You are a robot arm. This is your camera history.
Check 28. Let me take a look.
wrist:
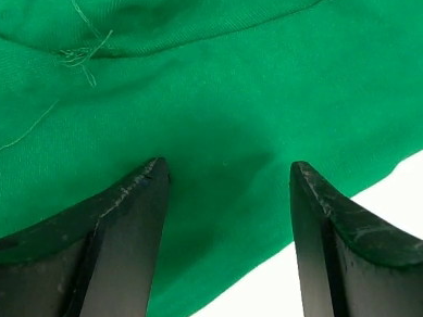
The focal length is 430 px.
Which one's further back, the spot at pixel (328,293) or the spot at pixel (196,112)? spot at pixel (196,112)
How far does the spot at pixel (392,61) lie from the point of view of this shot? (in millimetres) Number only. 165
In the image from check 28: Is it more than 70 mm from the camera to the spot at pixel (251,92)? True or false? True
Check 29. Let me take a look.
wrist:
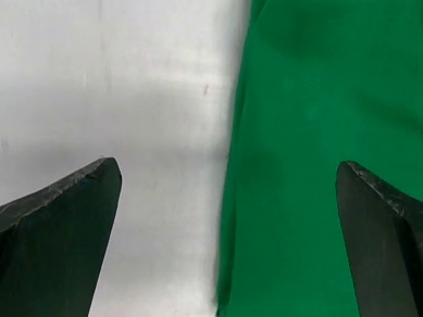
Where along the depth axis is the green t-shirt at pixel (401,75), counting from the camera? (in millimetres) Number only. 240
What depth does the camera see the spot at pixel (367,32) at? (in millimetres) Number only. 231
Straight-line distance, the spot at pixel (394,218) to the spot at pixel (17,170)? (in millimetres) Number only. 207
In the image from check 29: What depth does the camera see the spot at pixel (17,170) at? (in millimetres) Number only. 239
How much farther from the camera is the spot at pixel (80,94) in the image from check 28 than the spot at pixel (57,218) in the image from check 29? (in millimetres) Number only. 25
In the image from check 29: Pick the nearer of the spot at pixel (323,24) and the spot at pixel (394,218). spot at pixel (394,218)
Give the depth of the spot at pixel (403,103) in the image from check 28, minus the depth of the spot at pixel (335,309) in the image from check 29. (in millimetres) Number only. -86
